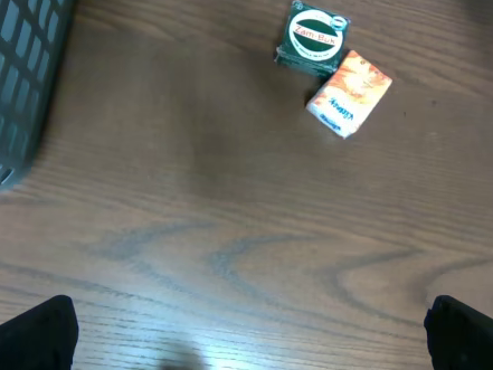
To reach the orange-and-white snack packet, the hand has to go right.
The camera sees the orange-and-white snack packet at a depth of 354 millimeters.
